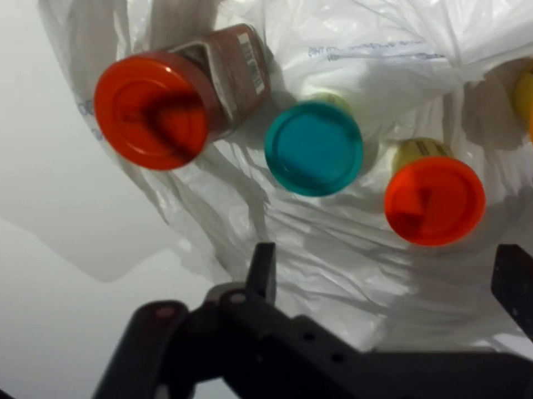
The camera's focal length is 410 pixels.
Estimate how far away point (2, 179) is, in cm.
31.4
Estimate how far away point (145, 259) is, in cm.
33.4
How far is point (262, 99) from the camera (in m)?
0.204
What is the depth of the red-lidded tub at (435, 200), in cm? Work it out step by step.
True size ~ 4.7 cm
Opposite edges: (389, 183), (485, 207)
Size in the image = sqrt((485 - 389)**2 + (207 - 183)**2) = 99 px
Distance = focal length * true size / size in the image = 410 * 4.7 / 99 = 19.5 cm
